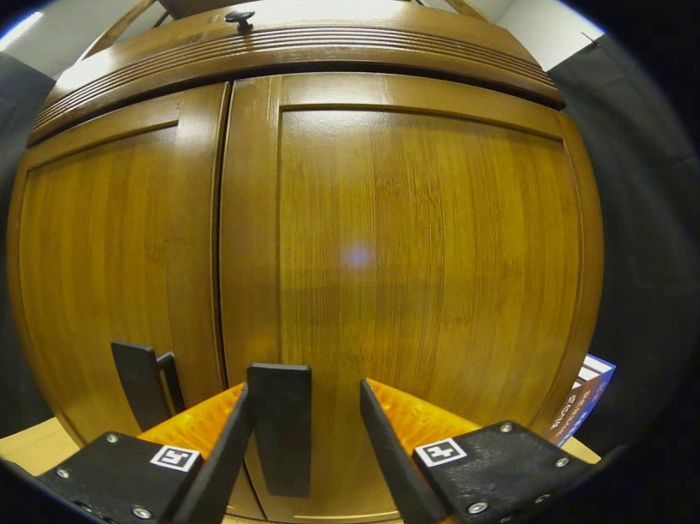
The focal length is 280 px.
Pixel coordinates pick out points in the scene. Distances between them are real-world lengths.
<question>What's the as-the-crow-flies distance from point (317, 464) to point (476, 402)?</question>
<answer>About 13 centimetres, straight-line.</answer>
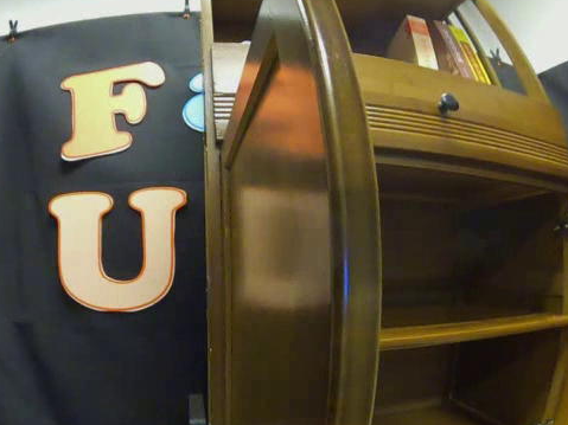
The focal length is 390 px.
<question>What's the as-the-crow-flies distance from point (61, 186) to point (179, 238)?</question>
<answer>About 35 centimetres, straight-line.</answer>
